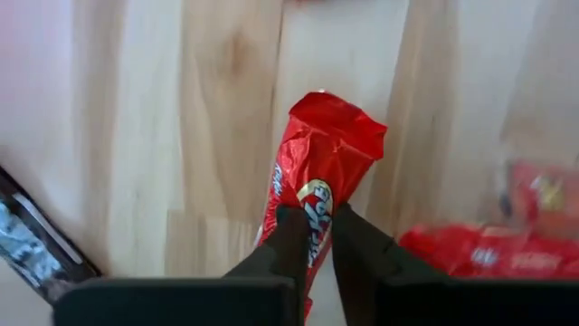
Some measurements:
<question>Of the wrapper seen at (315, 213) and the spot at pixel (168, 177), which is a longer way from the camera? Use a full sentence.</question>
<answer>When the wrapper seen at (315, 213) and the spot at pixel (168, 177) are compared by camera distance, the farther is the spot at pixel (168, 177).</answer>
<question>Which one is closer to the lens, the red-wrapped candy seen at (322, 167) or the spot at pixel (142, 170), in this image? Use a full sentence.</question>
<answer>Depth-wise, of the red-wrapped candy seen at (322, 167) and the spot at pixel (142, 170), the nearer is the red-wrapped candy seen at (322, 167).</answer>
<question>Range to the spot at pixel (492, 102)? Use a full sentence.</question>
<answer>The range from the camera to the spot at pixel (492, 102) is 0.113 m.</answer>
